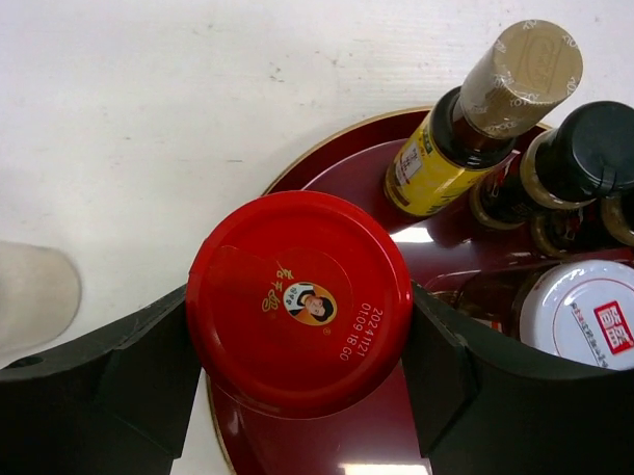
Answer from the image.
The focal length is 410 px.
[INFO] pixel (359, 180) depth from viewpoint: 27.2 cm.
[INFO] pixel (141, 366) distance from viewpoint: 9.1 cm.
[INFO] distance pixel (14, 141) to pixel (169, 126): 10.7 cm.
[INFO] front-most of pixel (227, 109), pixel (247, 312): Pixel (247, 312).
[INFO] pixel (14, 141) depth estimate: 27.5 cm.
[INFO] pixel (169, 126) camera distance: 27.8 cm.
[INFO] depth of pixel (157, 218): 27.0 cm.
